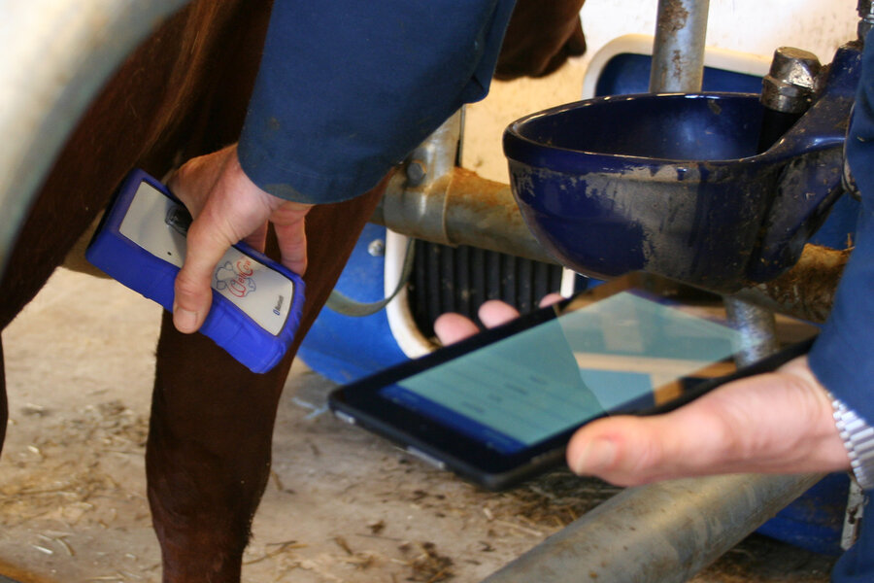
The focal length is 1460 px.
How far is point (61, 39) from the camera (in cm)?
67.8
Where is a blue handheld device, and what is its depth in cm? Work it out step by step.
Location: (235, 279)
Edges: (107, 209), (293, 337)
Apparent span = √((293 - 107)² + (337 - 209)²) = 226 px
Physical span ≈ 16.3 cm
Depth = focal length · physical span / apparent span = 1460 · 16.3 / 226 = 105.3 cm
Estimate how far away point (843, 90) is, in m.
1.024
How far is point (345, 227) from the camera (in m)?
1.227
